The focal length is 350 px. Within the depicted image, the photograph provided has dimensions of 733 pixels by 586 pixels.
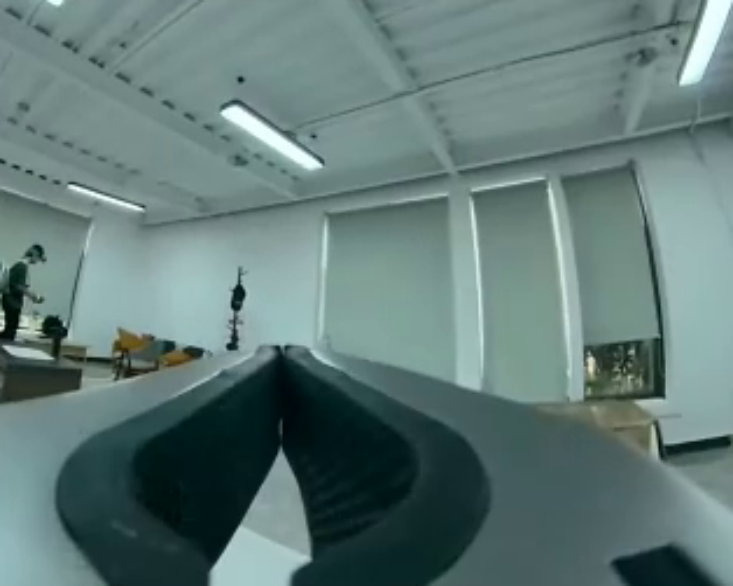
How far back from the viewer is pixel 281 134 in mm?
2443

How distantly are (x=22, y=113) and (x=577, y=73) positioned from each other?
17.048ft

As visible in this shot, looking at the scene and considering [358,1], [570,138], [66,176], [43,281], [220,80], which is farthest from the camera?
[43,281]

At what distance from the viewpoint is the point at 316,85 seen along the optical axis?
7.593 ft

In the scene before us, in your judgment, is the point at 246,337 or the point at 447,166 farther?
the point at 246,337

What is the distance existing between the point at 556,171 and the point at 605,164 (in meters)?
0.496

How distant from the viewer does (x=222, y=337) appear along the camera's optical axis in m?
4.810

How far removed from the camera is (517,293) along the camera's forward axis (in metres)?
3.542

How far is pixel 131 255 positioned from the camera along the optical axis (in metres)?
5.350

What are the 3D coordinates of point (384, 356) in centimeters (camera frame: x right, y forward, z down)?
(19.4, 405.5, 68.7)

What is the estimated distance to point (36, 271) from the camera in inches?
162.55

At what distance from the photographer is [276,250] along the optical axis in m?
4.595

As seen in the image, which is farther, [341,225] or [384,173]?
[341,225]

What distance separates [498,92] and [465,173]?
4.133 ft

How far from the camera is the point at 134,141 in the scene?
2982mm

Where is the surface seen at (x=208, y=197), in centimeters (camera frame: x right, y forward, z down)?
(-237.2, 482.3, -136.8)

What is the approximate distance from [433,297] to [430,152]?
152.1 centimetres

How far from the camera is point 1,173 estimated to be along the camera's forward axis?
3.304 metres

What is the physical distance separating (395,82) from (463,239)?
79.32 inches

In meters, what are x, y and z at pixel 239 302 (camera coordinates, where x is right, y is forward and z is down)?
(-1.371, 3.769, 0.147)

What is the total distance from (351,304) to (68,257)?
15.256ft

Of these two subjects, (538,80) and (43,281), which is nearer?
(538,80)

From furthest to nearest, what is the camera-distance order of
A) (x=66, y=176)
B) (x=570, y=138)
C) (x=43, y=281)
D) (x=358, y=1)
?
(x=43, y=281), (x=66, y=176), (x=570, y=138), (x=358, y=1)
